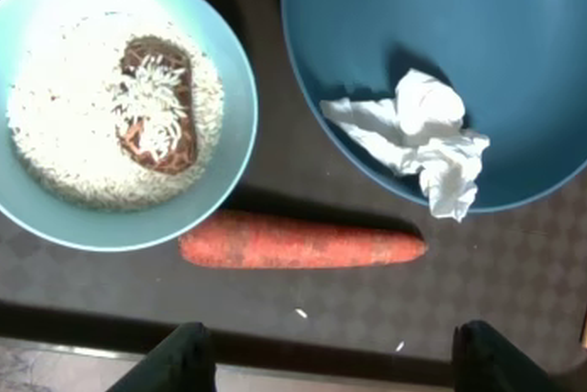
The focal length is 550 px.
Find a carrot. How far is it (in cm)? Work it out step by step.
Location: (241, 240)
Edge pixels: (301, 266), (303, 220)
Size in the image = sqrt((303 - 301)^2 + (266 - 220)^2) = 46 px
Real size: about 2.3 cm
Depth = focal length * real size / size in the image = 550 * 2.3 / 46 = 27.5 cm
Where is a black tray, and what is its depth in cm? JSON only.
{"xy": [352, 323], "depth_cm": 31.3}
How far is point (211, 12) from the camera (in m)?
0.239
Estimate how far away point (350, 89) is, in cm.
30.1
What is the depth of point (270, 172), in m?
0.296
